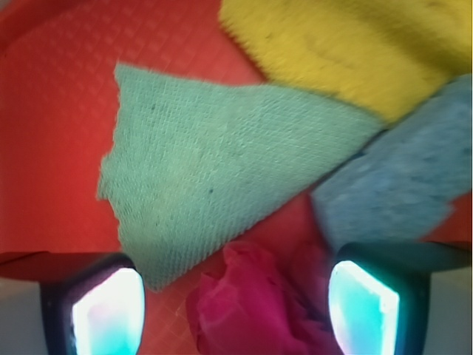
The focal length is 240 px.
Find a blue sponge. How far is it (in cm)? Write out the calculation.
Position in the image: (402, 182)
Opposite edges: (381, 135), (444, 219)
Apparent span = sqrt((444 - 381)^2 + (219 - 135)^2) = 105 px
Real span ≈ 3.1 cm
Distance from the camera = focal length * real span / apparent span = 240 * 3.1 / 105 = 7.1 cm
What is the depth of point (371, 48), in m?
0.08
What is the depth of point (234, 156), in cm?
9.0
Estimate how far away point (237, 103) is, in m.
0.09
